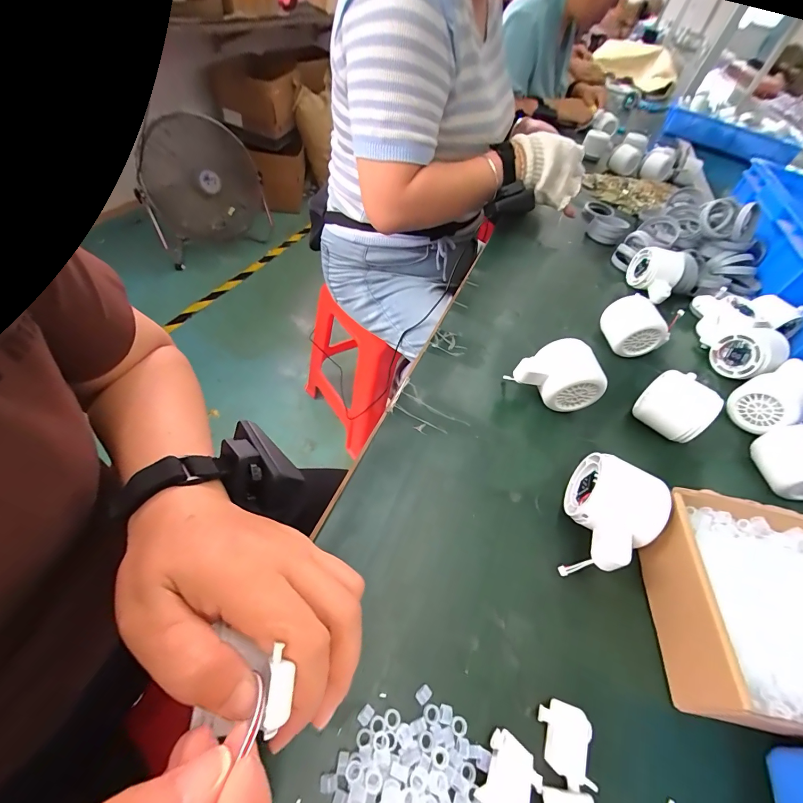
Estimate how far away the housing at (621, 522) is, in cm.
27.3
